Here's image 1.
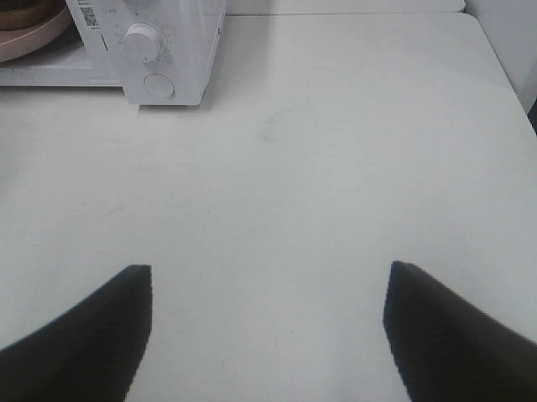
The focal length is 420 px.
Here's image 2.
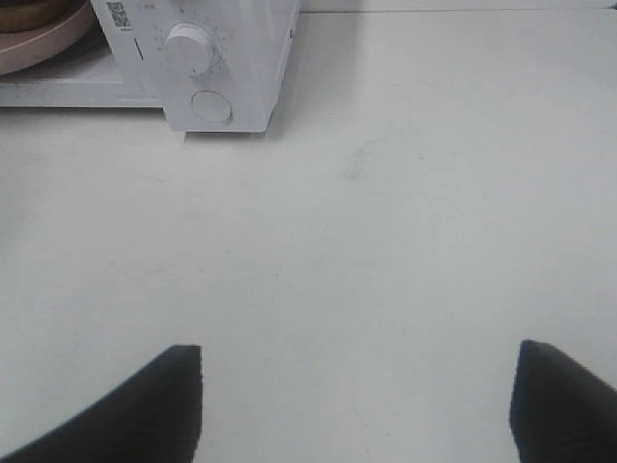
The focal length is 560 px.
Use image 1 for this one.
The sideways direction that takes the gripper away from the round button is right.
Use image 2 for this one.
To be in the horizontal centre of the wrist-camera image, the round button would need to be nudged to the right.
